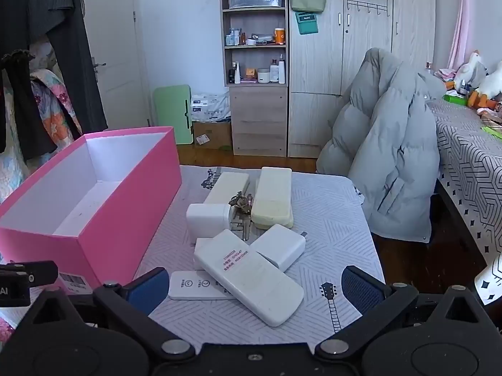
Reading the picture like a line of English text, which of the white charger block at (280, 245) or the white remote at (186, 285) would you reach last?
the white charger block
Suppose someone rolled the white charger block at (280, 245) directly at the white remote. Would it head toward the left or right of the photo?
left
